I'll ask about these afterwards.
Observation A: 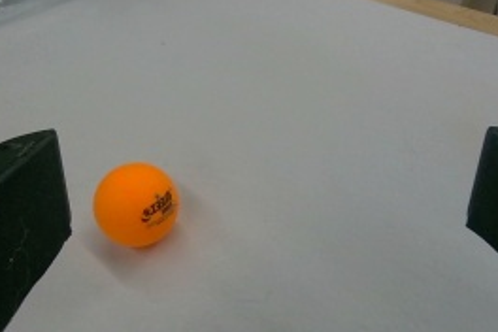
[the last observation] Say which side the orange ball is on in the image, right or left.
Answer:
left
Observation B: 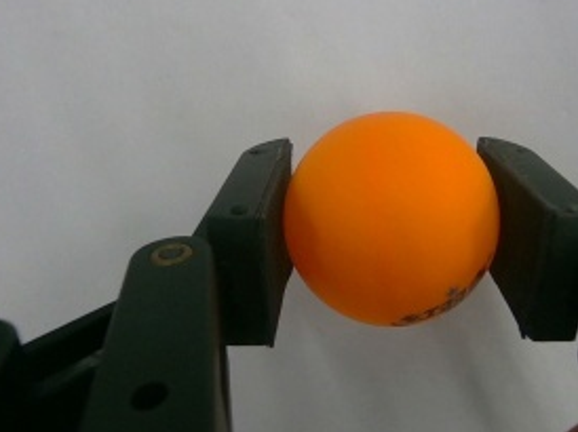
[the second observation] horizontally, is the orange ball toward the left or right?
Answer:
right
